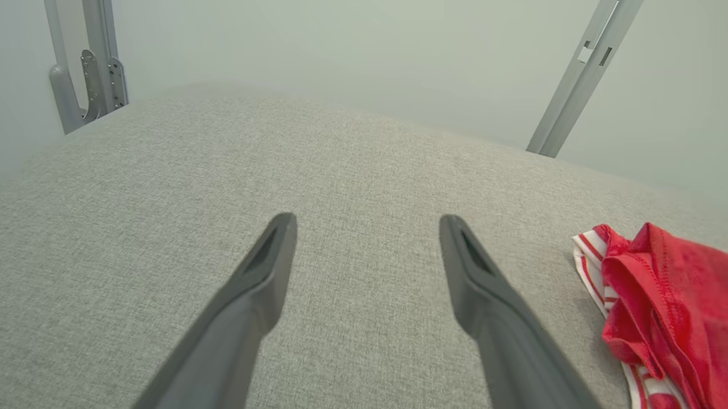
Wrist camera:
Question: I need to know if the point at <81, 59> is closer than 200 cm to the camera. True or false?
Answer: true

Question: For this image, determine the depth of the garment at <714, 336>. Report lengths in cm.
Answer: About 20.5 cm from the camera.

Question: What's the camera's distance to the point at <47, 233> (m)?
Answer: The camera is 0.213 m from the point at <47, 233>.

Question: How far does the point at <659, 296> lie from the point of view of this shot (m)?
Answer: Maybe 0.208 m.

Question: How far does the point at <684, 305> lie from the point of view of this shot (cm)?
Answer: Roughly 20.8 cm.

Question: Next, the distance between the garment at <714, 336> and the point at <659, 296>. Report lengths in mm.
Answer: ~40 mm

